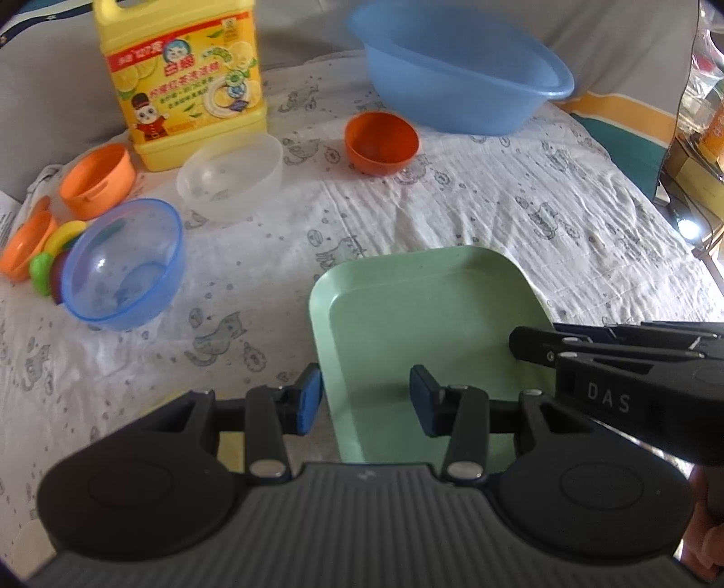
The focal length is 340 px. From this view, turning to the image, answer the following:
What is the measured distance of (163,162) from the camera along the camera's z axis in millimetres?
287

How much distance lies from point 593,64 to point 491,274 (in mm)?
531

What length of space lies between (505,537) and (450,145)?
0.345 metres

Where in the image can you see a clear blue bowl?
[125,264]

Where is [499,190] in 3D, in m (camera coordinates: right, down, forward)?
(0.127, -0.094, 0.290)

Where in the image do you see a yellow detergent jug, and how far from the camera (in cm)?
(180, 81), 22.7 cm

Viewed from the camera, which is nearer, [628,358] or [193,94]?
[628,358]

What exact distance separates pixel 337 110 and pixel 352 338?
0.949ft

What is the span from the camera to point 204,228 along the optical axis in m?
0.251

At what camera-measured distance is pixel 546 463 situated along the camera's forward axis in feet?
0.185

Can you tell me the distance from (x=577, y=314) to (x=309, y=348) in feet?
0.648

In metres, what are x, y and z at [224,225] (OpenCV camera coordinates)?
(-0.114, -0.052, 0.253)

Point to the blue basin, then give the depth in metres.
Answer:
(457, 77), 0.242 metres

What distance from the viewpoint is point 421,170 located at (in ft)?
0.981

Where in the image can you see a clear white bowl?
(230, 174)

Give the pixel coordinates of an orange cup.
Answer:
(97, 178)

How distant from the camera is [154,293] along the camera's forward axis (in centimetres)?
17.7

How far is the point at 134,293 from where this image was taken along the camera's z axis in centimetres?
21.7

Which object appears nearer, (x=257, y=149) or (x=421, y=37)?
(x=257, y=149)

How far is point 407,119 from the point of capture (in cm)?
34.3

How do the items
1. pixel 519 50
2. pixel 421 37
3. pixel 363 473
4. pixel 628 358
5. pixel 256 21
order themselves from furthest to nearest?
pixel 421 37 → pixel 519 50 → pixel 256 21 → pixel 628 358 → pixel 363 473

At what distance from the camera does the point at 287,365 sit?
0.196m

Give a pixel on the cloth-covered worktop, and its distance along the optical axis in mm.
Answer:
(497, 194), 286 mm
